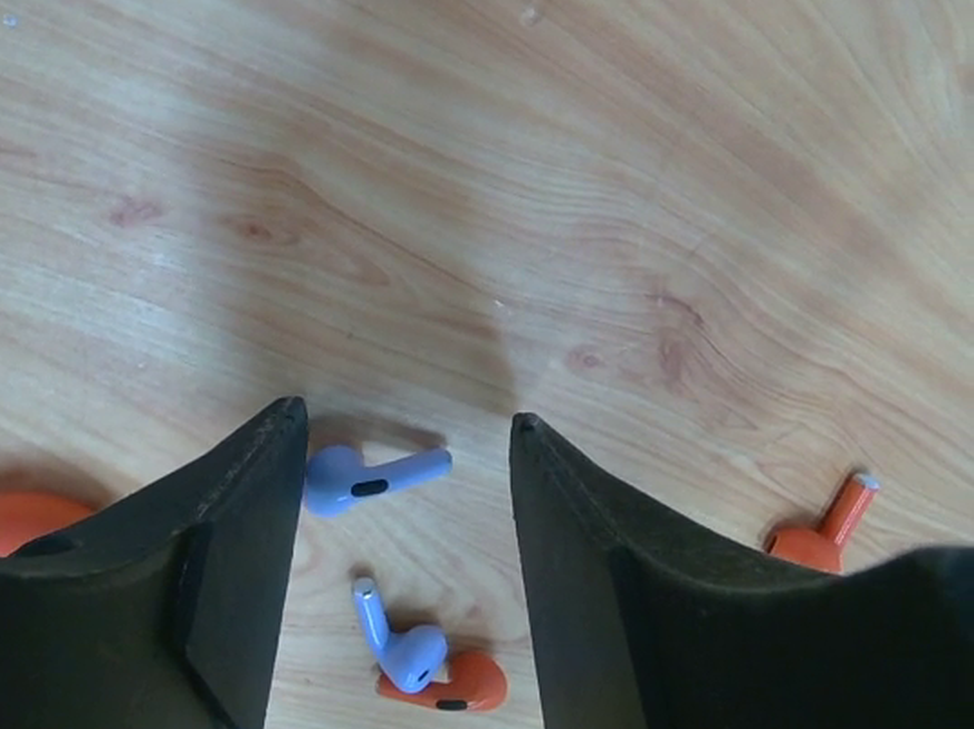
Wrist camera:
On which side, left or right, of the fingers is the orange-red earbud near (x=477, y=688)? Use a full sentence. To reach the orange-red earbud near (x=477, y=688), the hand has to go right.
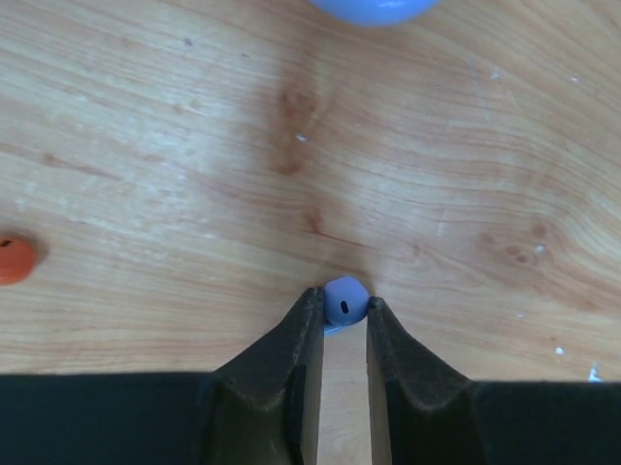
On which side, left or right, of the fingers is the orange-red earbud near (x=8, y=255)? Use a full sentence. To reach the orange-red earbud near (x=8, y=255), the hand has to go left.
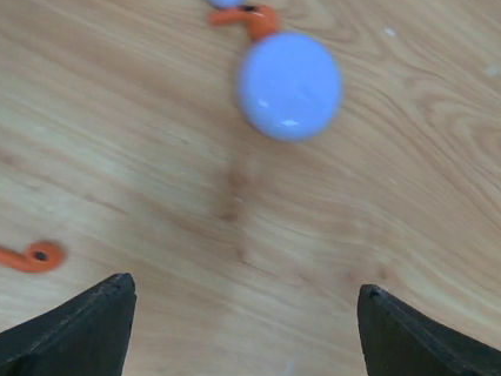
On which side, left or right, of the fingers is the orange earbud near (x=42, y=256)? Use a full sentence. To reach the orange earbud near (x=42, y=256), the hand has to go left.
